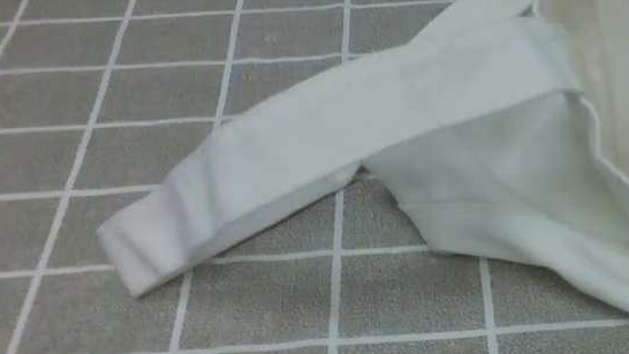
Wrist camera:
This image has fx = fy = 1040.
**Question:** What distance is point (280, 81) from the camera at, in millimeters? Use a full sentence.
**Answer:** The depth of point (280, 81) is 406 millimeters.

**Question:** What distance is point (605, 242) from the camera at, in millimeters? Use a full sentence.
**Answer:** The depth of point (605, 242) is 303 millimeters.

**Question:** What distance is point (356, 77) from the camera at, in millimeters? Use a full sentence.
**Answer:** The depth of point (356, 77) is 280 millimeters.

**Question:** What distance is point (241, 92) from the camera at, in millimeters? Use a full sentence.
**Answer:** The depth of point (241, 92) is 401 millimeters.

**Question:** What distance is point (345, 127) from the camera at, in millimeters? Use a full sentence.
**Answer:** The depth of point (345, 127) is 275 millimeters.

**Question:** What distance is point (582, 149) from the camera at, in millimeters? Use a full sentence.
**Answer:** The depth of point (582, 149) is 291 millimeters.

